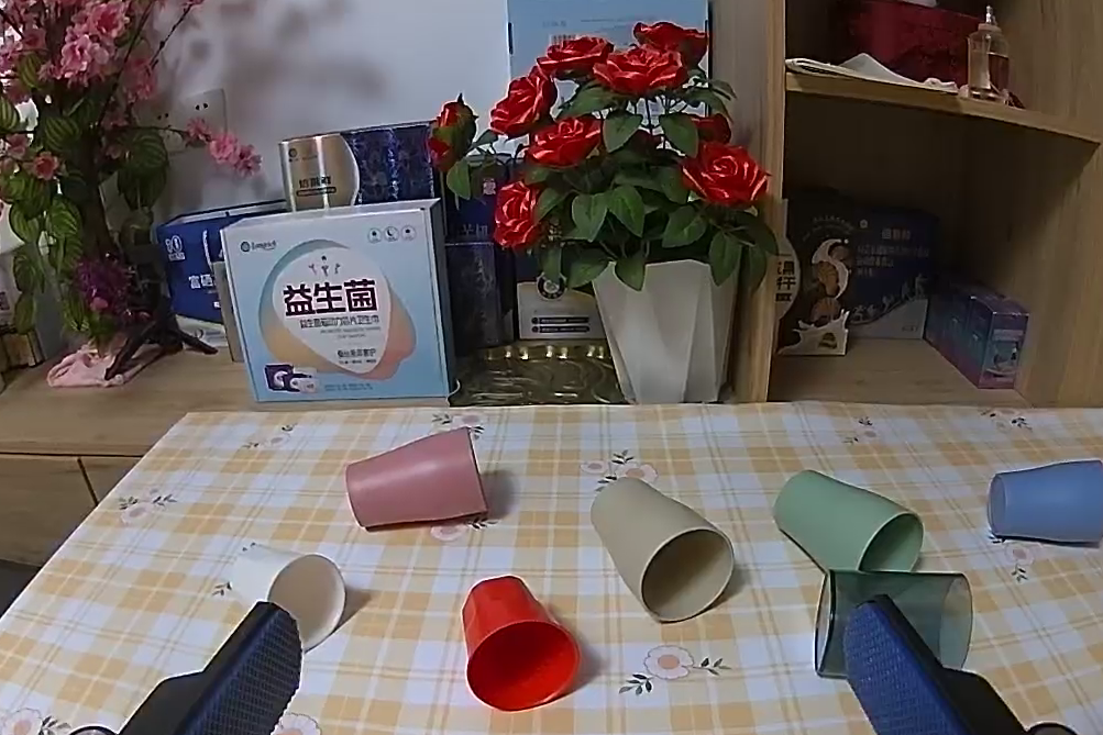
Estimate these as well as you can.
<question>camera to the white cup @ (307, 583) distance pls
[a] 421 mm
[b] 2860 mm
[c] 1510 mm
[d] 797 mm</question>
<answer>[a] 421 mm</answer>
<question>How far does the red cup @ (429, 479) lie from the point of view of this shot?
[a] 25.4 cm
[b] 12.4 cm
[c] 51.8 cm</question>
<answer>[c] 51.8 cm</answer>
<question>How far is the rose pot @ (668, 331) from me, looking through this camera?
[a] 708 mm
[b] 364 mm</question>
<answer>[a] 708 mm</answer>
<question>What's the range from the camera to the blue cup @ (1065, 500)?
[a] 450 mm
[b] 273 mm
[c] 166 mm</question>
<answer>[a] 450 mm</answer>
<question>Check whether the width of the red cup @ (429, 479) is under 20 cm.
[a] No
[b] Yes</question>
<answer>[b] Yes</answer>
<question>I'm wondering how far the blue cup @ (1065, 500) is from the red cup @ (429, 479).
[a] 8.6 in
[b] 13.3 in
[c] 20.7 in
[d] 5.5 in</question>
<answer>[c] 20.7 in</answer>
